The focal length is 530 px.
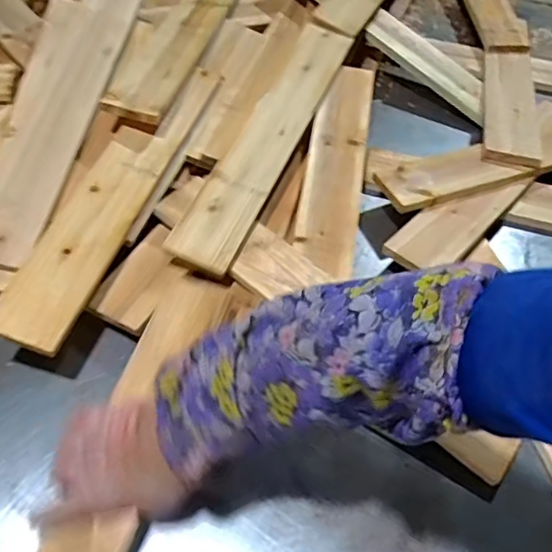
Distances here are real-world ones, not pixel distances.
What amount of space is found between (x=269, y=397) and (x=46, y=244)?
36.8 cm

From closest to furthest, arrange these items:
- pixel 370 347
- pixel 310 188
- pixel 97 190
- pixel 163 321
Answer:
pixel 370 347
pixel 163 321
pixel 97 190
pixel 310 188

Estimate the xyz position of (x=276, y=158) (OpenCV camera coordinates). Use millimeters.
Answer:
(0, -154, 701)

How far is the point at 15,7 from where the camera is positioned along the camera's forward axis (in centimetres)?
84.3

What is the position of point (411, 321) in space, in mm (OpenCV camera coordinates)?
(75, 25, 295)

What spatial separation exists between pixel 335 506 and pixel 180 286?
28.3 cm

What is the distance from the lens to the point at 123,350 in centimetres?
60.1

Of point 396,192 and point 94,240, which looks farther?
point 396,192

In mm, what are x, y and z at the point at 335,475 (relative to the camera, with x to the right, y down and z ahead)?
(60, 201, 538)

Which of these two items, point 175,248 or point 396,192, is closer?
point 175,248

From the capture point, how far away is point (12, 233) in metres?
0.616

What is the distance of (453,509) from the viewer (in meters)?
0.523

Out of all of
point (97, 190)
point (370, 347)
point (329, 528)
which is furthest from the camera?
point (97, 190)

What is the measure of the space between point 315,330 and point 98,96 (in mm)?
499

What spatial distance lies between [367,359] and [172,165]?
1.546 ft

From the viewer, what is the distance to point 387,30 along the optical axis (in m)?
0.914

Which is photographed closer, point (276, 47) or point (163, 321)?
point (163, 321)

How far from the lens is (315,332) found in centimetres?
35.2

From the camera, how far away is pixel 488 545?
0.505 m

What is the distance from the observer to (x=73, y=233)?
0.611 m

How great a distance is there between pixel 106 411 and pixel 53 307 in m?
0.149

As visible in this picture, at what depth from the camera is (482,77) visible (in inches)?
35.71

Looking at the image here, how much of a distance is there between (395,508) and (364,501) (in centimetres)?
3.1
